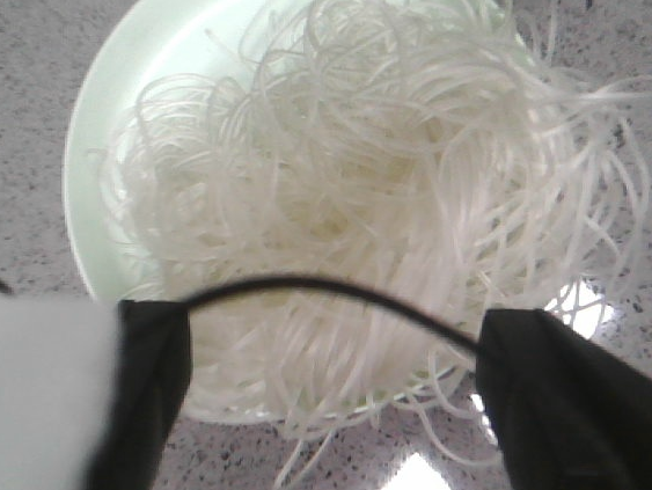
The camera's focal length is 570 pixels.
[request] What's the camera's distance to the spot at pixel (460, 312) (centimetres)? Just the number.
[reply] 18.7
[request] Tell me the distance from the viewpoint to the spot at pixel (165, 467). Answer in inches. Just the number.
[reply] 9.1
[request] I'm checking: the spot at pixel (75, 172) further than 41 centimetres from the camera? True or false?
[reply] false
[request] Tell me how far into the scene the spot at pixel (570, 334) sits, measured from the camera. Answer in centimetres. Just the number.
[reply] 9.3
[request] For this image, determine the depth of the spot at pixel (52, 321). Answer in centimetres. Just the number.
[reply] 17.7
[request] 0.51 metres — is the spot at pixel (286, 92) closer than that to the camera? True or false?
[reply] true
